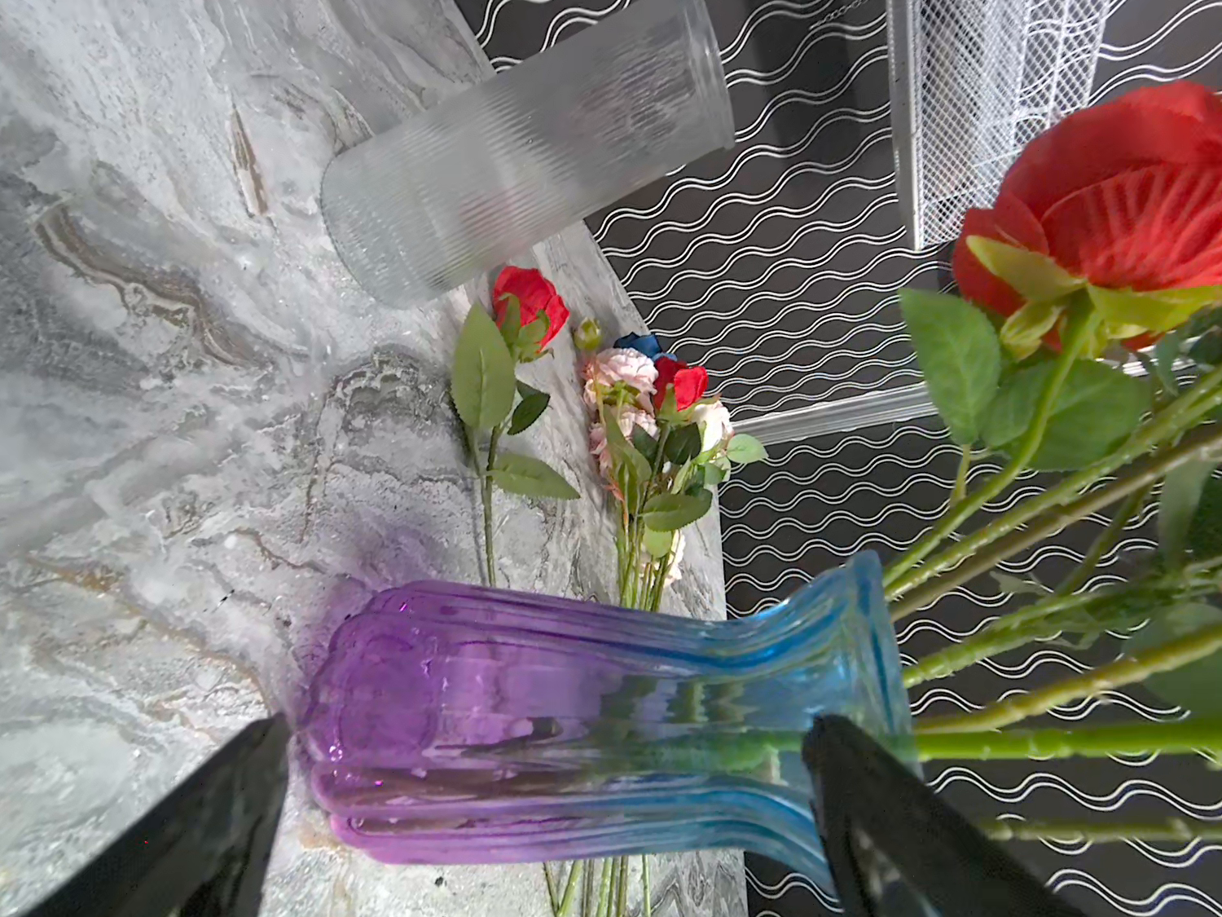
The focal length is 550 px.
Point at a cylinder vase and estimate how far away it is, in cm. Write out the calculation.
Pixel: (526, 138)
Opposite edges: (338, 256), (717, 52)
Size in the image = sqrt((717 - 338)^2 + (256 - 52)^2) = 430 px
Actual size ≈ 20.2 cm
Depth = focal length * actual size / size in the image = 550 * 20.2 / 430 = 25.8 cm
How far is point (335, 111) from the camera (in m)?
0.313
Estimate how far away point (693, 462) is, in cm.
54.3
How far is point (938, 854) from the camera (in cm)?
6.5
